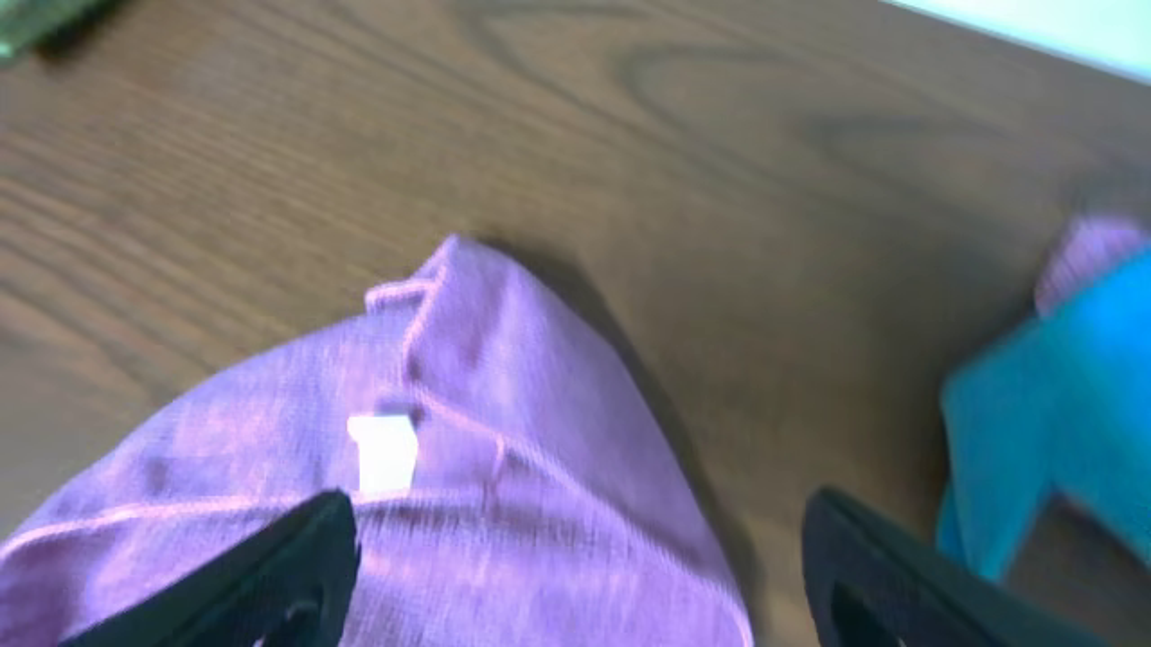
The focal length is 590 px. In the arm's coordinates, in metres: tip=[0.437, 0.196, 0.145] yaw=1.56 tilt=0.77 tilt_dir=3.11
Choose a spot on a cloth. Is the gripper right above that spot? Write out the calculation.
Cloth: pixel (542, 547)
Spot straight below the gripper: (564, 530)
Error right in the picture ≈ -0.009 m
Error up in the picture ≈ -0.006 m
Picture right, in the arm's axes = (cos(yaw), sin(yaw)) = (cos(1.56), sin(1.56)) = (0.011, 1.000)
Picture up, in the arm's axes = (-sin(yaw), cos(yaw)) = (-1.000, 0.011)
Move = error right × picture right + error up × picture up = -0.009 × (0.011, 1.000) + (-0.006) × (-1.000, 0.011) = (0.006, -0.009) m
Target = tip + move = (0.437, 0.196) + (0.006, -0.009) = (0.443, 0.187) m
Distance to move = √(0.006² + (-0.009)²) = 0.011 m
Lined up (within 0.02 m)? 0.011 < 0.02, so yes
